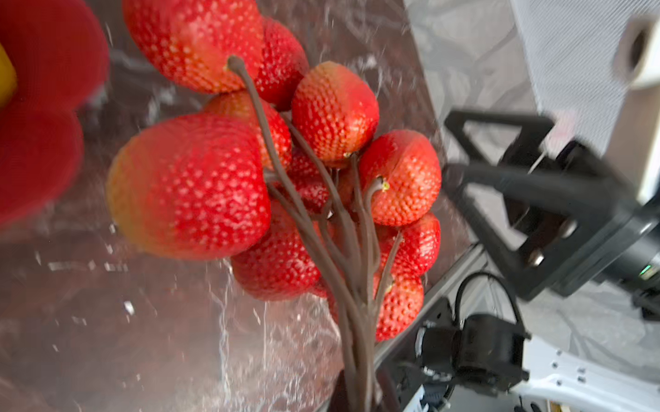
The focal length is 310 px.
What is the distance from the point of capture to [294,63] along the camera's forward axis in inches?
5.07

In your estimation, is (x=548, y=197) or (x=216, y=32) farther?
(x=548, y=197)

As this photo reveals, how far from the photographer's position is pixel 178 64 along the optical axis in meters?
0.100

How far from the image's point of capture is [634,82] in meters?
0.142

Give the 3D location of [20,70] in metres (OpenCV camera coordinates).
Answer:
(-0.201, -0.083, 0.231)

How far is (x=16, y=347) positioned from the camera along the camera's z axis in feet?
0.723

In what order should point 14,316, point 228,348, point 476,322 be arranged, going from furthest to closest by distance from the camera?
point 476,322 > point 228,348 > point 14,316

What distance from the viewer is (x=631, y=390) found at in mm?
315

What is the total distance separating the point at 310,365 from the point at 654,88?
358 mm

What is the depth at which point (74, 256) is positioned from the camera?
24.5 centimetres

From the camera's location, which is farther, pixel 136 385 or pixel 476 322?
pixel 476 322

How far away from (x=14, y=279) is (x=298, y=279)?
225 millimetres

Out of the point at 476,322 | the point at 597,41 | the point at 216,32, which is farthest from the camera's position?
the point at 597,41

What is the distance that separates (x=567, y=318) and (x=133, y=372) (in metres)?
0.743

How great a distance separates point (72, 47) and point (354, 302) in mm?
263

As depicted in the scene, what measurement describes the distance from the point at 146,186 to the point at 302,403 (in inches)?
12.73

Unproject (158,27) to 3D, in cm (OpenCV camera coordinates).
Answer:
(-4.7, -4.7, 9.4)

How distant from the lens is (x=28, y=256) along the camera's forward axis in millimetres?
231

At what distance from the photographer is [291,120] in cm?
12.4

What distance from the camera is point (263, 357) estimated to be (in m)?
0.320

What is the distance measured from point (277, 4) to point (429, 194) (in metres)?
0.386

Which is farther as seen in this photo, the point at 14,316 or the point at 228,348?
the point at 228,348

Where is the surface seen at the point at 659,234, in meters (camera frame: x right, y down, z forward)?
(0.190, 0.015, 0.158)
